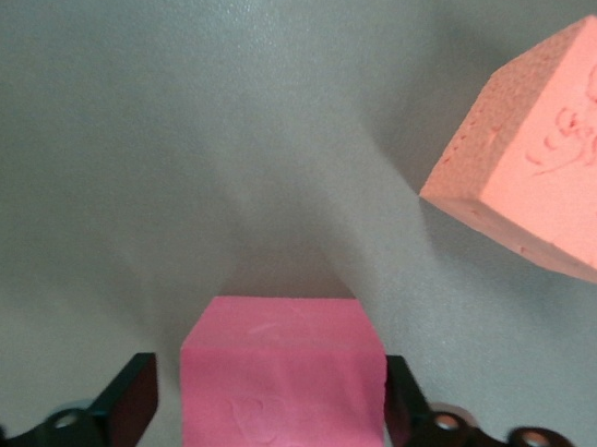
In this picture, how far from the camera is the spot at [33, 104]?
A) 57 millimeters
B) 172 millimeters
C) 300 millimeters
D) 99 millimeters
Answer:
B
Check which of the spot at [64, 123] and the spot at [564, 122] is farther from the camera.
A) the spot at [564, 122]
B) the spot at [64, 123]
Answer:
B
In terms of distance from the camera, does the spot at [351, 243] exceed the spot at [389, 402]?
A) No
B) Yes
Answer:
B
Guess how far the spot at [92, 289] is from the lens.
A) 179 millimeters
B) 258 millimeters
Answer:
A
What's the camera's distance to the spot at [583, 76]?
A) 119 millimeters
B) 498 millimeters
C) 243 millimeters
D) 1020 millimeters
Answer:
A
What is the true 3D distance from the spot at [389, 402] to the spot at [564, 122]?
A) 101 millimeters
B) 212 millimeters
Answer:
A
